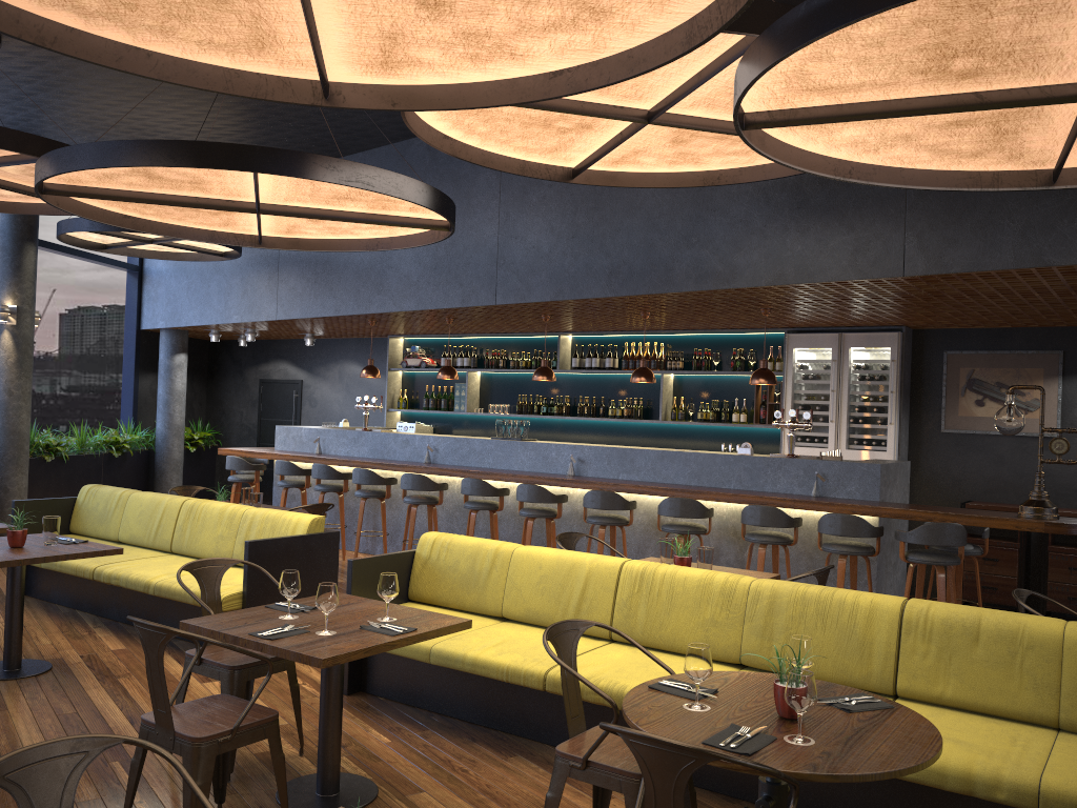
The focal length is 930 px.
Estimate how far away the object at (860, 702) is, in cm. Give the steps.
Edges: (817, 702), (893, 706)
True size ≈ 25.9 cm
Size in pixels = √((893 - 817)² + (706 - 702)²) = 76 px
Distance from the camera = focal length · true size / size in pixels = 930 · 25.9 / 76 = 316.9 cm
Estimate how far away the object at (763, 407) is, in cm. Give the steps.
Edges: (764, 386), (763, 424)
True size ≈ 41.6 cm
Size in pixels = √((764 - 763)² + (424 - 386)²) = 38 px
Distance from the camera = focal length · true size / size in pixels = 930 · 41.6 / 38 = 1018.1 cm
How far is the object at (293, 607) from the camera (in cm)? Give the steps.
Edges: (265, 605), (315, 610)
True size ≈ 23.3 cm
Size in pixels = √((315 - 265)² + (610 - 605)²) = 50 px
Distance from the camera = focal length · true size / size in pixels = 930 · 23.3 / 50 = 433.4 cm
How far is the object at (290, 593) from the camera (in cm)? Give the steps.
Edges: (289, 569), (289, 620)
True size ≈ 22.9 cm
Size in pixels = 620 - 569 = 51 px
Distance from the camera = focal length · true size / size in pixels = 930 · 22.9 / 51 = 417.6 cm
